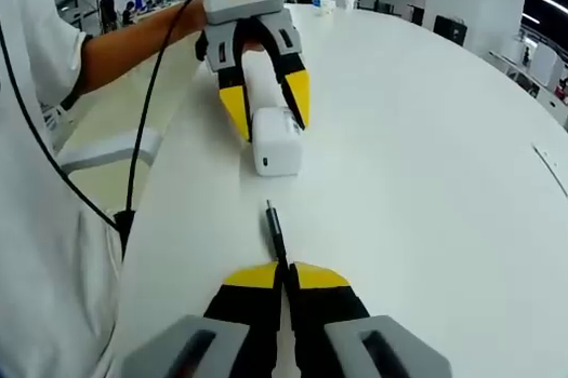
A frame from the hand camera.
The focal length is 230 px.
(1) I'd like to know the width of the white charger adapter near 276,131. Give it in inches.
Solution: Best guess: 1.4 inches.
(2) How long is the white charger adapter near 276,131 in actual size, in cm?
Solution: My estimate is 5.6 centimeters.
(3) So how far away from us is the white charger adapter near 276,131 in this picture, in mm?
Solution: I'd say 167 millimeters.
